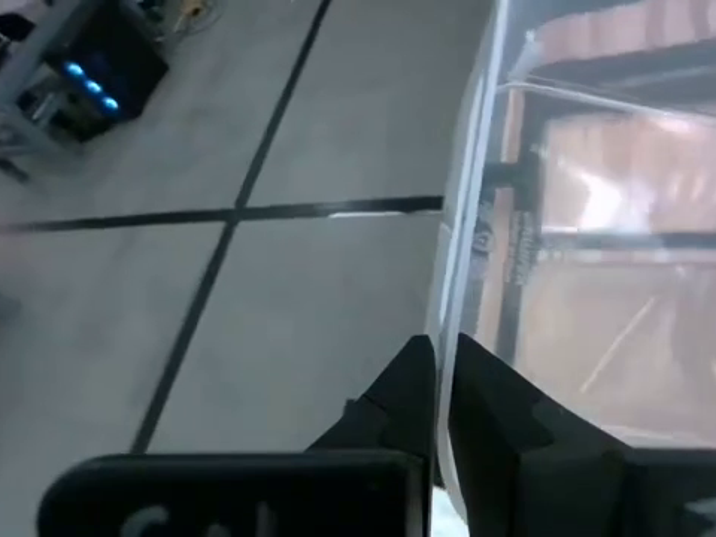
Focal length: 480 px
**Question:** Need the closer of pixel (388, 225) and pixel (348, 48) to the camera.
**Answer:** Of the two, pixel (388, 225) and pixel (348, 48), the one nearest the camera is pixel (388, 225).

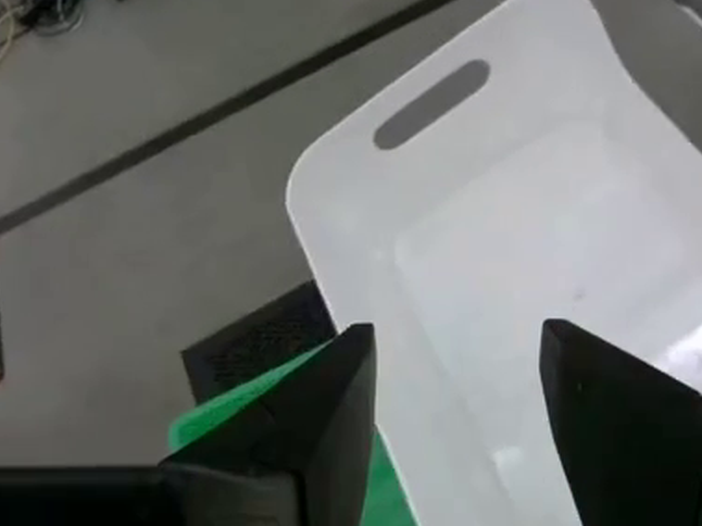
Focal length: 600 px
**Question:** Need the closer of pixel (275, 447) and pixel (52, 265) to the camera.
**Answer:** Of the two, pixel (275, 447) and pixel (52, 265), the one nearest the camera is pixel (275, 447).

